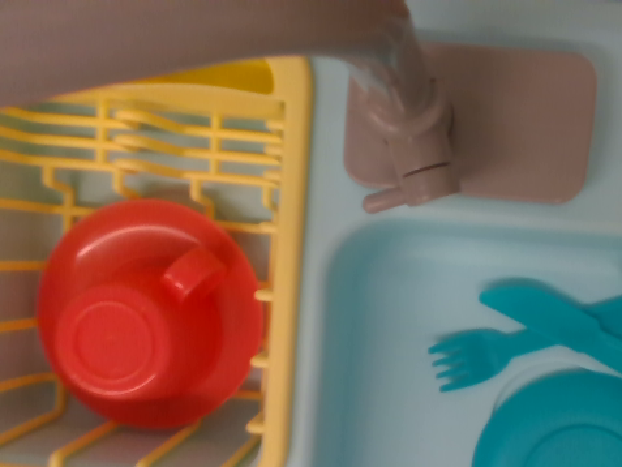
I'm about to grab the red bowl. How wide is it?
around 98 mm
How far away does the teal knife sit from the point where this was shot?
around 350 mm
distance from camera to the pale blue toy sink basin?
around 356 mm
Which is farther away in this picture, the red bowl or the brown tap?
the red bowl
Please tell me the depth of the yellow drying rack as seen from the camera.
around 288 mm
